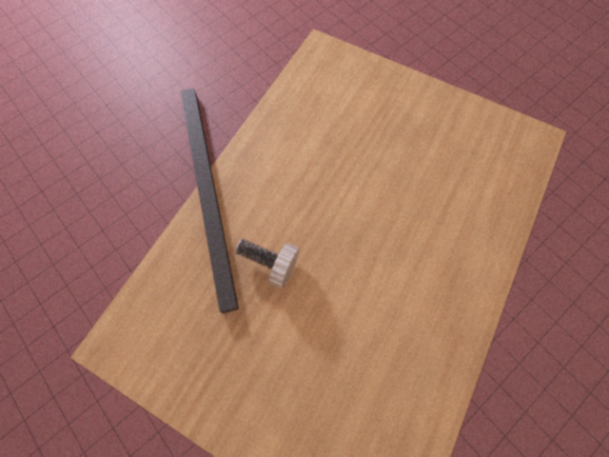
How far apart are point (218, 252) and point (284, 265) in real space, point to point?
7 cm
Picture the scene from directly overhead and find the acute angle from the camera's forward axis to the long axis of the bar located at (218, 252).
14°
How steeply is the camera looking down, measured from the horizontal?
70°
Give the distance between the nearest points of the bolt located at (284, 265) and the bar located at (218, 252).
1 cm
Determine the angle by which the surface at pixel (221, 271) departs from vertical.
90°
